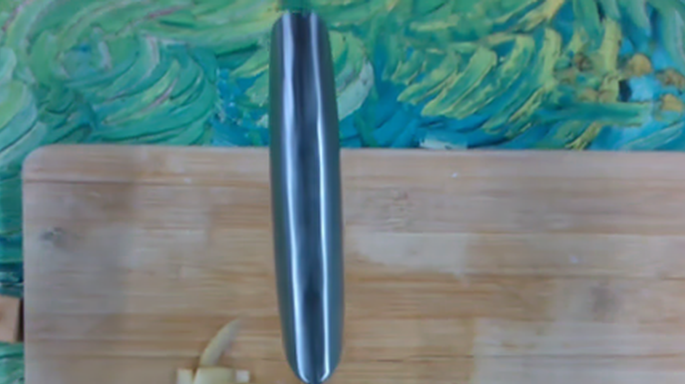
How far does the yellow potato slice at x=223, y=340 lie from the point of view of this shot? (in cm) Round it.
Approx. 34 centimeters.
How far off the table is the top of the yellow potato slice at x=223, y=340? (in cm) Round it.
Approx. 2 centimeters.
